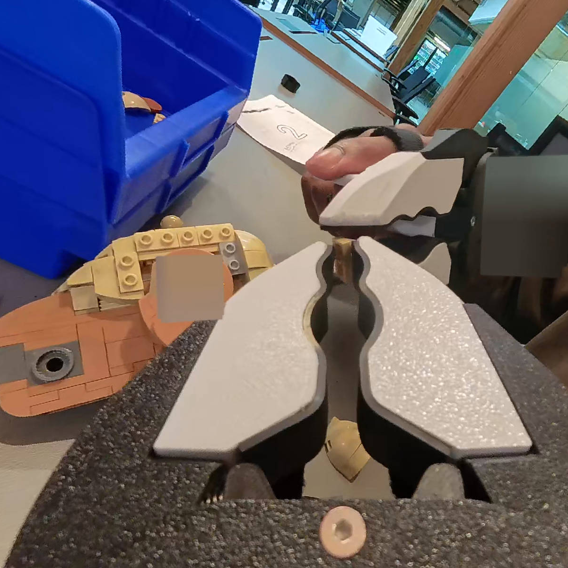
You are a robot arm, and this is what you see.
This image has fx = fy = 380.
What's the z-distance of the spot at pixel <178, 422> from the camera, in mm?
The estimated depth of the spot at pixel <178, 422> from the camera is 73 millimeters.

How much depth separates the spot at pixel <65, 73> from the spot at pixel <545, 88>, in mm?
The distance from the camera to the spot at pixel <545, 88> minus the distance to the spot at pixel <65, 73> comes out to 3310 millimeters.

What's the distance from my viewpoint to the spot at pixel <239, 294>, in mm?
The z-distance from the camera to the spot at pixel <239, 294> is 103 millimeters.

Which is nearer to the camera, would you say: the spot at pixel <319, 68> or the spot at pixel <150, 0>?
In this photo, of the spot at pixel <319, 68> and the spot at pixel <150, 0>, the one closer to the camera is the spot at pixel <150, 0>.

